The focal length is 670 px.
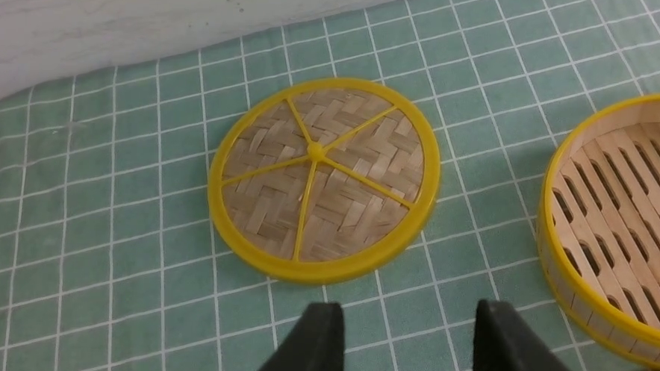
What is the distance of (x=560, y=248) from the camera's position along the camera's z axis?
521 millimetres

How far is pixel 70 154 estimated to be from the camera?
29.97 inches

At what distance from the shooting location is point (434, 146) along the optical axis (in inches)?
24.68

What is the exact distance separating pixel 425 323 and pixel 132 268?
0.288m

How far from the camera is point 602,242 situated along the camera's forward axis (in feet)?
1.837

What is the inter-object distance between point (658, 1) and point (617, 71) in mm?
115

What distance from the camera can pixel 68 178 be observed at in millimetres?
743

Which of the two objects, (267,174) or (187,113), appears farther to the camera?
(187,113)

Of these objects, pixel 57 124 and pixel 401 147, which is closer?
pixel 401 147

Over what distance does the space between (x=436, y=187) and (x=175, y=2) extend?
0.351 metres

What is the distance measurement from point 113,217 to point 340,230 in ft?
0.806

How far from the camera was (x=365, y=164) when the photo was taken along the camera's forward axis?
0.641 metres

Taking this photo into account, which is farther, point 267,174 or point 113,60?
point 113,60

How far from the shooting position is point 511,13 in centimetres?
75.6

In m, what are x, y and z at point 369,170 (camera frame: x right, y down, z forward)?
(0.037, -0.014, 0.636)

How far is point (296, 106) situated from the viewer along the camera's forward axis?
2.263 feet

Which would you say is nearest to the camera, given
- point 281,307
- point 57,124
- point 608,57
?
point 281,307

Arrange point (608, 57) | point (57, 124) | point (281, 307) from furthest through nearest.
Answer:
point (57, 124) → point (608, 57) → point (281, 307)

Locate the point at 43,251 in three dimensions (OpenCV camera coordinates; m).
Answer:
(-0.283, 0.065, 0.698)

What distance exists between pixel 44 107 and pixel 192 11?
0.212 metres

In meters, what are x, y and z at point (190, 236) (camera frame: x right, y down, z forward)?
(-0.136, 0.050, 0.675)

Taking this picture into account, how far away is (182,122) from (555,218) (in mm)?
413

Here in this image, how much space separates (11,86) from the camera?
80.3 centimetres
